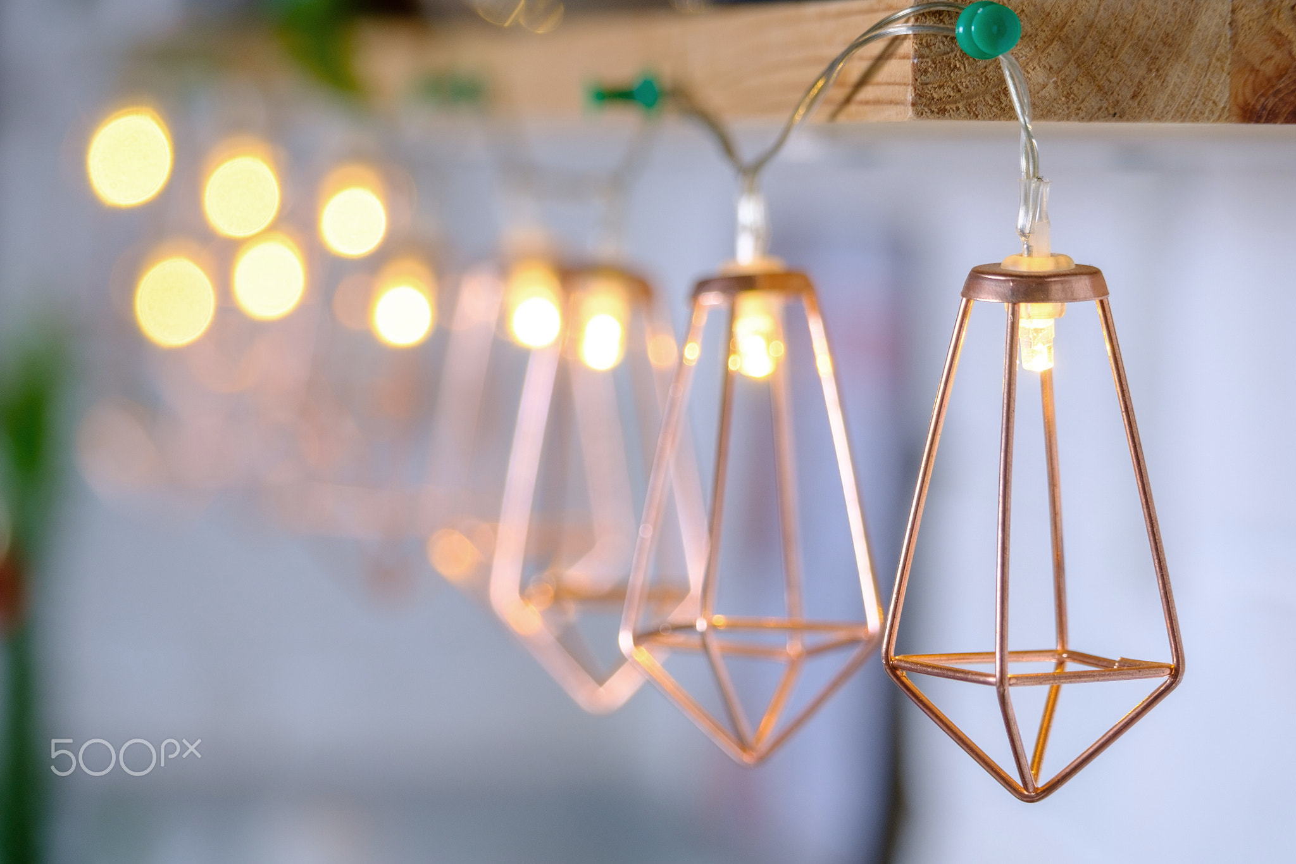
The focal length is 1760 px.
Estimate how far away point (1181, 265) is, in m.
0.320
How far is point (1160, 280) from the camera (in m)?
0.325
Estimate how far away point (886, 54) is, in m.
0.237
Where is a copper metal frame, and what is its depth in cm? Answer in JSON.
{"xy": [1062, 653], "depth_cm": 23.0}
